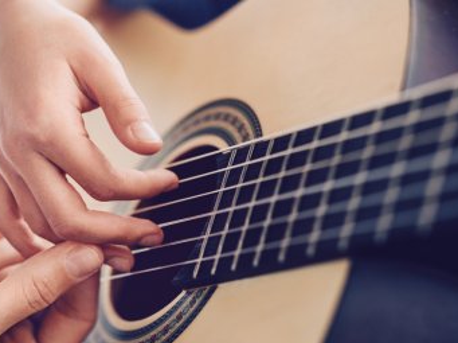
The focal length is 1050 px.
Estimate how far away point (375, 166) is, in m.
0.358
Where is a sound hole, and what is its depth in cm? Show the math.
Location: (173, 249)
Edges: (130, 319), (211, 147)
Apparent span = sqrt((211 - 130)^2 + (319 - 147)^2) = 190 px
Actual span: about 8.6 cm
Depth = focal length * actual span / apparent span = 1050 * 8.6 / 190 = 47.5 cm
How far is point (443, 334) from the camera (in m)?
0.372
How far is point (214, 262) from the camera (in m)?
0.407
